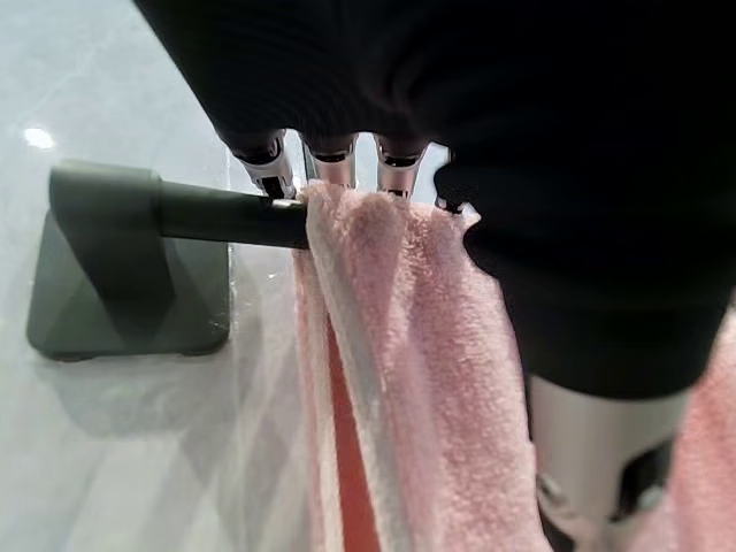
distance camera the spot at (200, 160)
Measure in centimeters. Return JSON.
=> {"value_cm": 22.6}
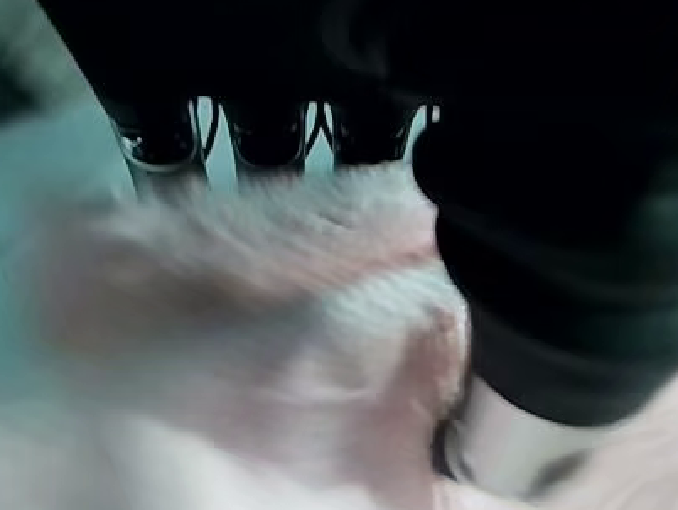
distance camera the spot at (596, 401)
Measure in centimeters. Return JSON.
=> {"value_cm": 10.0}
